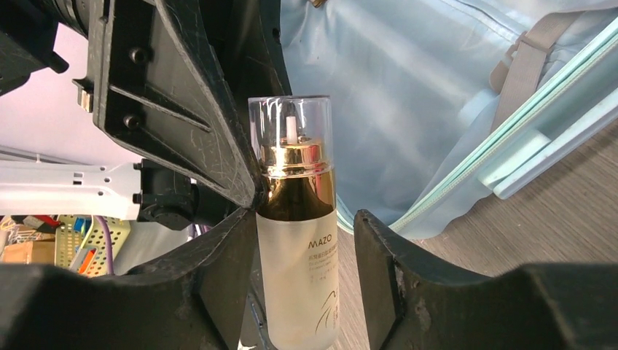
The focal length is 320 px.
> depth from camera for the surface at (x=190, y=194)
443 mm
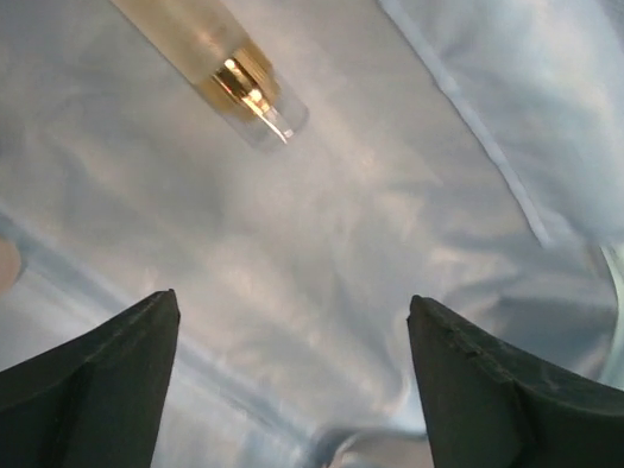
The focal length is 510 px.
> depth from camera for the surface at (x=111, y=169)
229 mm
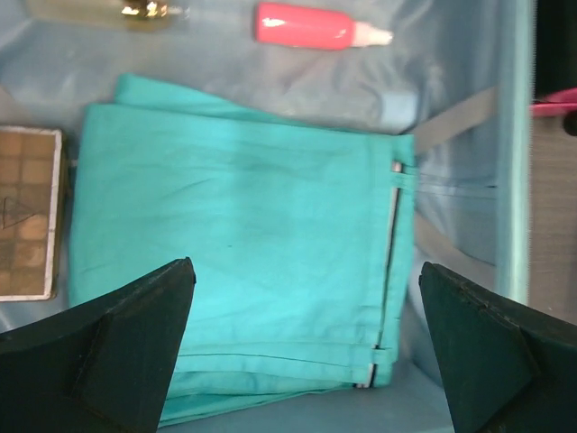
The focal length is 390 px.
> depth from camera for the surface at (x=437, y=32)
364 mm
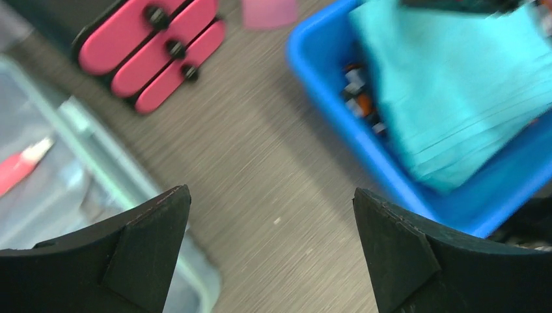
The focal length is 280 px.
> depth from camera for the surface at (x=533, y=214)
355 mm
